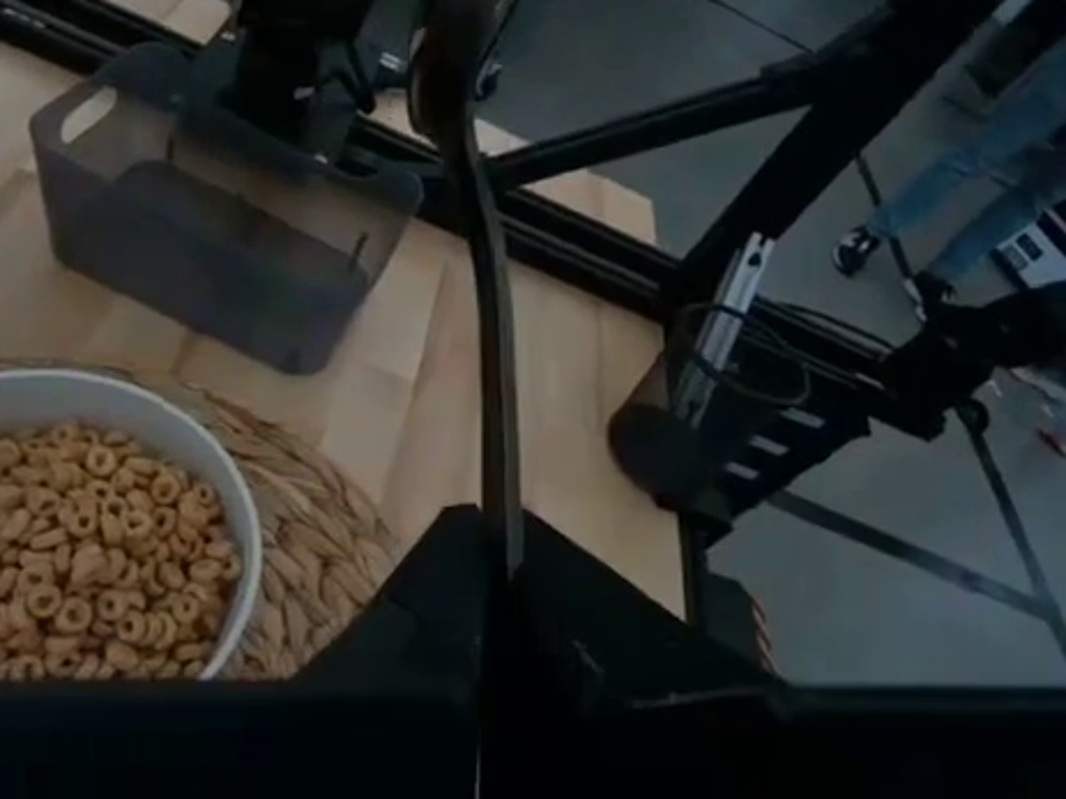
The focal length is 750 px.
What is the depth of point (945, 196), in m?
2.744
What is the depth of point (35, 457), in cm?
29.1
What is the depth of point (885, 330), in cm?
269.9
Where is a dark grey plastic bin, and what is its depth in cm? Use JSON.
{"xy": [249, 199], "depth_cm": 51.2}
